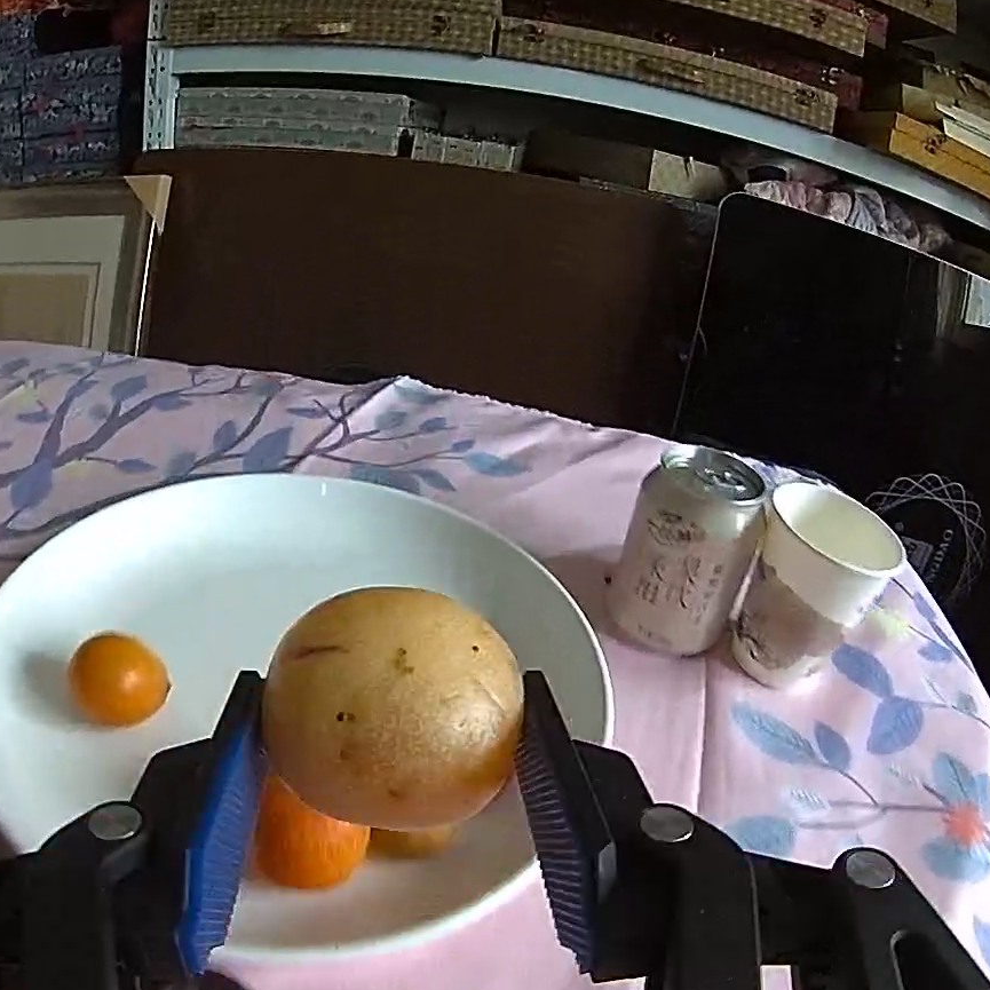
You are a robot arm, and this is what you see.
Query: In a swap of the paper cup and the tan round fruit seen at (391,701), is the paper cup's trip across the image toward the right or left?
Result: left
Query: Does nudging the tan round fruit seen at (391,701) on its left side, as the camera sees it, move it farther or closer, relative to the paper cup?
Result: closer
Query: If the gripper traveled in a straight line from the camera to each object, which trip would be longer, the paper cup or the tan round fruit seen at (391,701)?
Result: the paper cup
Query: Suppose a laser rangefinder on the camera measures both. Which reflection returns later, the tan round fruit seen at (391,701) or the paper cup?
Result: the paper cup
